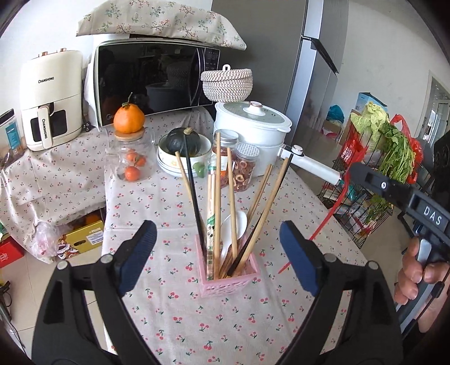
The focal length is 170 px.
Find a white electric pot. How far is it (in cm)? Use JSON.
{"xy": [260, 126], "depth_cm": 39.9}
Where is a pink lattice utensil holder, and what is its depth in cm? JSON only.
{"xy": [221, 288], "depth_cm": 21.3}
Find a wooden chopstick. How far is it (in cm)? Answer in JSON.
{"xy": [238, 265], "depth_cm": 22.6}
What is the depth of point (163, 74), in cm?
46.1
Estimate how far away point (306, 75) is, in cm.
51.5
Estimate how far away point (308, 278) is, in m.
0.06
